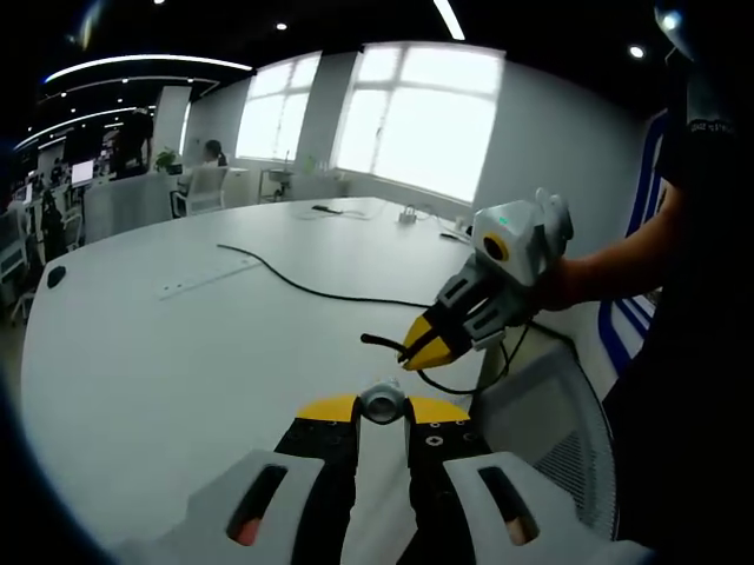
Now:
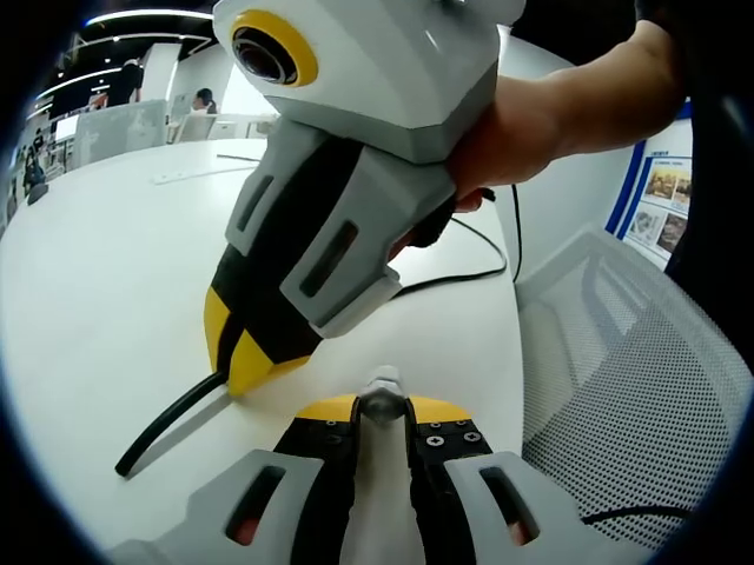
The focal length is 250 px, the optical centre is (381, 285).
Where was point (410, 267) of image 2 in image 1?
hidden
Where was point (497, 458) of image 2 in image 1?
on the gripper
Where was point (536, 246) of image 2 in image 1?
hidden
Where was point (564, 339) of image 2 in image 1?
hidden
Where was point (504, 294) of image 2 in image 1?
hidden
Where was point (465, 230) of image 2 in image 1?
hidden
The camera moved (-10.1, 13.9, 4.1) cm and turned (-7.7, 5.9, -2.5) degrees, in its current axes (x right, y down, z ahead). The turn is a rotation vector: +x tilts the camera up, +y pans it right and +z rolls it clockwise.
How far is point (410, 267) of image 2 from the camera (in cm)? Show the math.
Same point in image 1: hidden, so can't triangulate
Estimated depth: about 28.5 cm
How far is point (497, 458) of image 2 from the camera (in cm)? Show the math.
Same point in image 1: it moves with the camera, so can't triangulate
Estimated depth: about 5.4 cm
